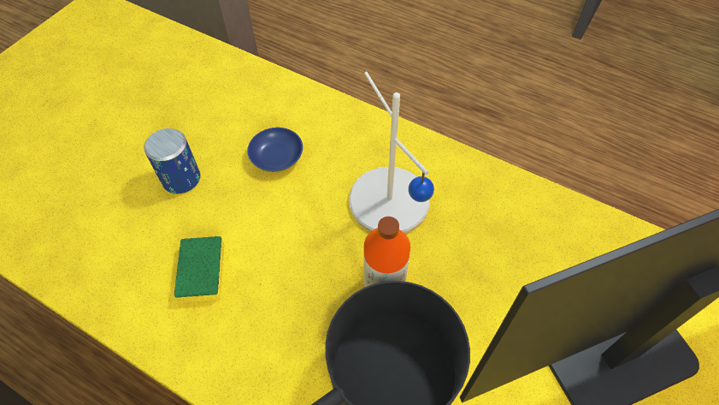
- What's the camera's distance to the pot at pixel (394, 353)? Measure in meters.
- roughly 0.861 m
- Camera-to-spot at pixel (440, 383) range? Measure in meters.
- roughly 0.835 m
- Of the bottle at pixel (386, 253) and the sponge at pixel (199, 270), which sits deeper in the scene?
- the sponge
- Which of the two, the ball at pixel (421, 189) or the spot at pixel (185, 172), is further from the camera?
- the spot at pixel (185, 172)
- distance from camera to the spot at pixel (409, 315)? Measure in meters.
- roughly 0.894 m
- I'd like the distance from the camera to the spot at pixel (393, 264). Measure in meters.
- roughly 0.793 m
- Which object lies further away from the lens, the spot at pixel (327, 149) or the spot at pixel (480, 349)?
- the spot at pixel (327, 149)
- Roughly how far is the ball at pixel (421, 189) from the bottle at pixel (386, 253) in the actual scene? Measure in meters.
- roughly 0.112 m
